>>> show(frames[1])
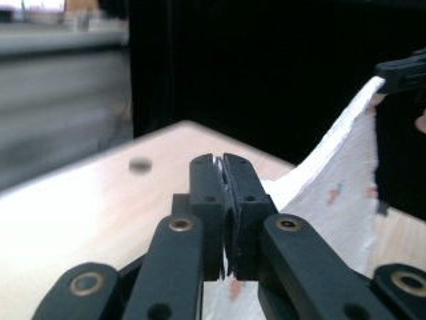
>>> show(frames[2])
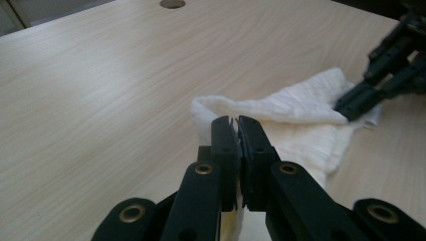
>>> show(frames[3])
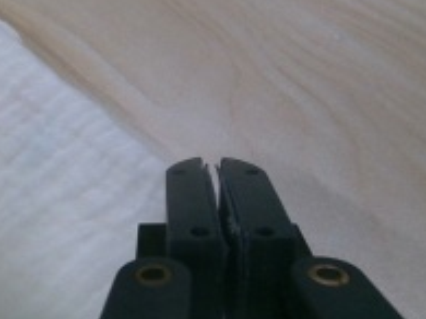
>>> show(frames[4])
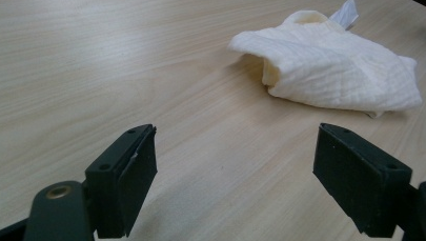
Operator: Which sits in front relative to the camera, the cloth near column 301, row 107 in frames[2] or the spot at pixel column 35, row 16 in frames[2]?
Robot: The cloth near column 301, row 107 in frames[2].
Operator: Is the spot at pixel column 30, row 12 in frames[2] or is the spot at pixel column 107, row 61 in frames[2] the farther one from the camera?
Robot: The spot at pixel column 30, row 12 in frames[2].
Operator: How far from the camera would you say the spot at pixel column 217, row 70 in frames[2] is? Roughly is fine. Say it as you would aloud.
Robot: Twenty-nine centimetres.
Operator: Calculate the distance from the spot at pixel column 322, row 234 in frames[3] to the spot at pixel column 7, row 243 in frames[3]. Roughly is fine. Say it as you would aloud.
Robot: Eight centimetres.
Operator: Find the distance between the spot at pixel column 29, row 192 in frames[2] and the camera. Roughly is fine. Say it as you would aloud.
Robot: Seventeen centimetres.
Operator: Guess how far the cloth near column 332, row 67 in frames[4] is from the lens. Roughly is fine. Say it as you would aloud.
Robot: Nineteen centimetres.
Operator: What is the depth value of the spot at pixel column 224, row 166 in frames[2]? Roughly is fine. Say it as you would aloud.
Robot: Seven centimetres.
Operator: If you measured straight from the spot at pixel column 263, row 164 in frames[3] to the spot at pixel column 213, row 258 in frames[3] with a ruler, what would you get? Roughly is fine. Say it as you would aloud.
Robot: Five centimetres.
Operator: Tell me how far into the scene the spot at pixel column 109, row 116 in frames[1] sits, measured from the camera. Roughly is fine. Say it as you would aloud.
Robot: One hundred seventy-seven centimetres.
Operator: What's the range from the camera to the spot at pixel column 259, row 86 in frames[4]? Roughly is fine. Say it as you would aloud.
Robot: Twenty-one centimetres.
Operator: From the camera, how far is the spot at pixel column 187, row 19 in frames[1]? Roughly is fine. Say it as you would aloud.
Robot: One hundred twenty-six centimetres.
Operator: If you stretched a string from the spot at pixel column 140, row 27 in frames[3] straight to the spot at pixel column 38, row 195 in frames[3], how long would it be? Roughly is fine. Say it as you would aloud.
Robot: Six centimetres.
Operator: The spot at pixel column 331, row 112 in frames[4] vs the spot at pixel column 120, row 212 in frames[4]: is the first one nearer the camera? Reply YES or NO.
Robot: NO.
